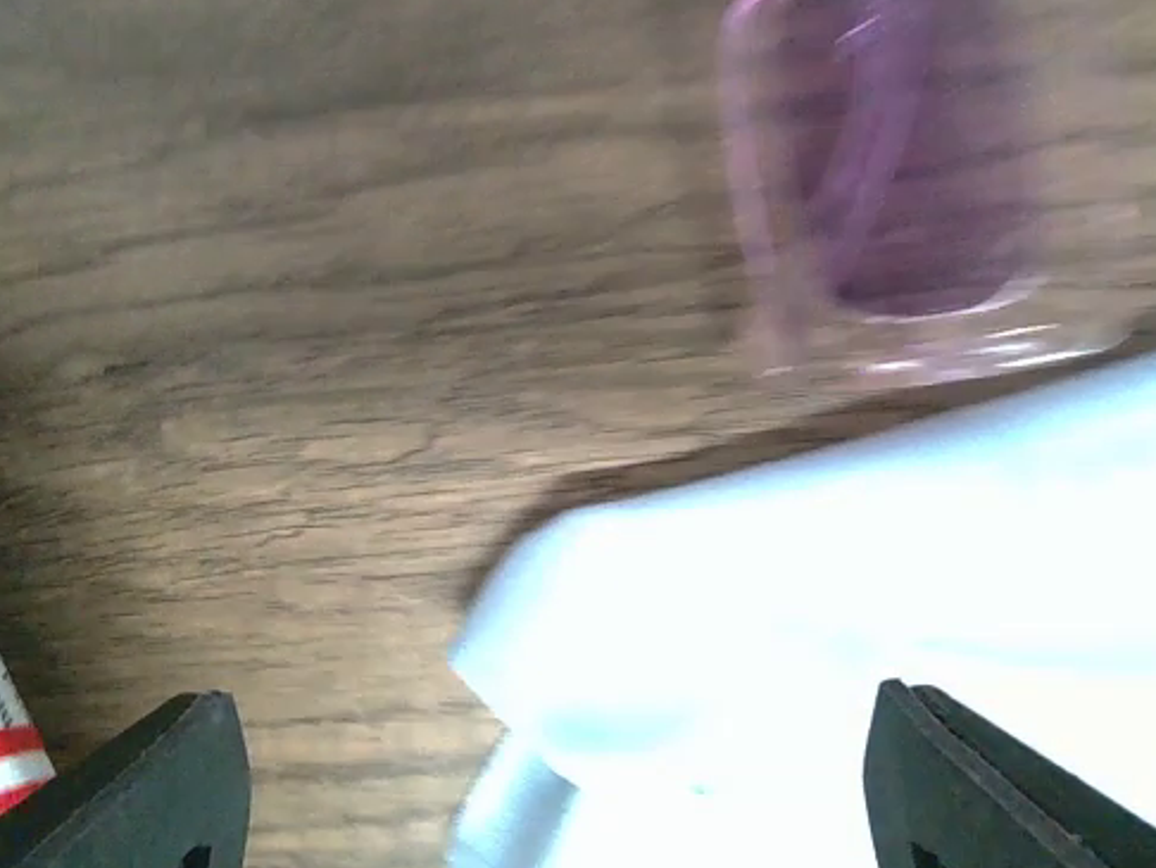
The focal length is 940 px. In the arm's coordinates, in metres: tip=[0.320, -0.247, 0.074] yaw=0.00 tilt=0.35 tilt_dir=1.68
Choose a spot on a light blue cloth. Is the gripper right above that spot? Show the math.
Light blue cloth: pixel (681, 650)
Spot straight below the gripper: (571, 575)
Offset right in the picture ≈ 0.019 m
Offset up in the picture ≈ -0.013 m
Picture right, in the arm's axes = (cos(yaw), sin(yaw)) = (cos(0.00), sin(0.00)) = (1.000, 0.000)
Picture up, in the arm's axes = (-sin(yaw), cos(yaw)) = (0.000, 1.000)
Move = offset right × picture right + offset up × picture up = 0.019 × (1.000, 0.000) + (-0.013) × (0.000, 1.000) = (0.019, -0.013) m
Target = tip + move = (0.320, -0.247) + (0.019, -0.013) = (0.339, -0.260) m
Distance to move = √(0.019² + (-0.013)²) = 0.023 m
Lined up (within 0.02 m)? 0.023 ≥ 0.02, so no
